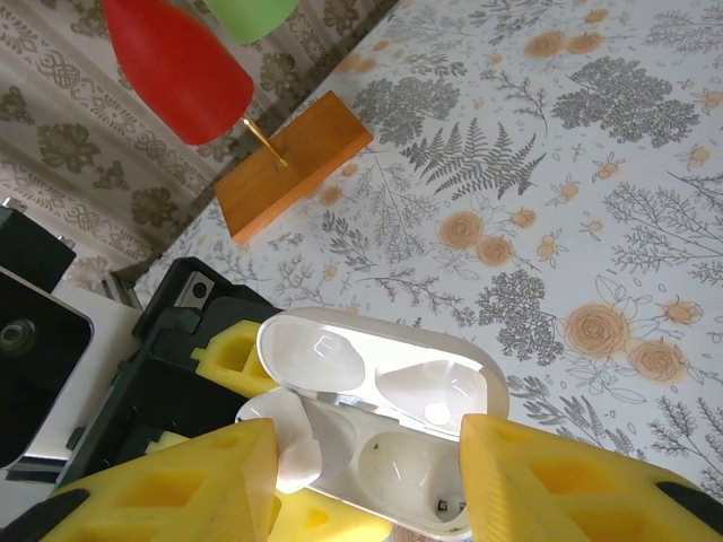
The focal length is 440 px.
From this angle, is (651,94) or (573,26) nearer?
(651,94)

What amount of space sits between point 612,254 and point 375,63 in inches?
16.57

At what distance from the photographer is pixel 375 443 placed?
0.10m

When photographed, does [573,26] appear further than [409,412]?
Yes

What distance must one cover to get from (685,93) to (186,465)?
0.46 metres

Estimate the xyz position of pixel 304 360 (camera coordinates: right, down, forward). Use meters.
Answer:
(-0.014, 0.022, 0.106)

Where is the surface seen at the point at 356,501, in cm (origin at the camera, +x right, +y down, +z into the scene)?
(-0.2, 5.0, 9.4)

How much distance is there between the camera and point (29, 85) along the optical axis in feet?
1.70

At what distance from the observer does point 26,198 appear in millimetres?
571

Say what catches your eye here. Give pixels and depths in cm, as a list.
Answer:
- earbud (282, 440): 9.7 cm
- case (373, 446): 9.8 cm

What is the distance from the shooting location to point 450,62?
1.749 feet

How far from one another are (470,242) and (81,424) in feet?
1.09

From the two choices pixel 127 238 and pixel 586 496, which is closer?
pixel 586 496

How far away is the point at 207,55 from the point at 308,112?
0.26 m

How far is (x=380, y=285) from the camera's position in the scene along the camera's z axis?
42.9 cm

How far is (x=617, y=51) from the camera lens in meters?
0.42

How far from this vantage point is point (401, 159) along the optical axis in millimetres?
496

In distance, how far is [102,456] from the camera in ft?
0.42
